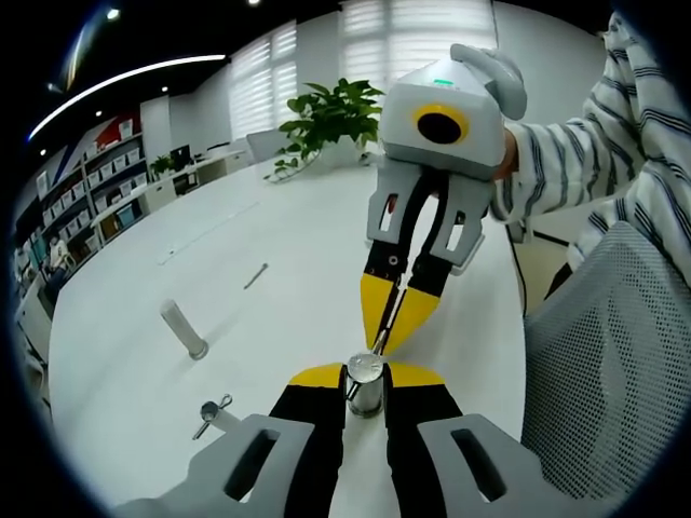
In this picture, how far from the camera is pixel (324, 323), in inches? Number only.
8.7
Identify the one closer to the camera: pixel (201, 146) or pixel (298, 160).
pixel (298, 160)
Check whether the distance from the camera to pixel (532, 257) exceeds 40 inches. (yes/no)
yes
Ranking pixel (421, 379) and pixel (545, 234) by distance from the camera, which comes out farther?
pixel (545, 234)
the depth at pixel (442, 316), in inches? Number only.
8.7
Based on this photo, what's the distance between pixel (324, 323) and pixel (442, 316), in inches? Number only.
4.7
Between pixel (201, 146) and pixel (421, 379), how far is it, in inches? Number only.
226.9
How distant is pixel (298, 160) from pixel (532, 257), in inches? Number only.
79.4
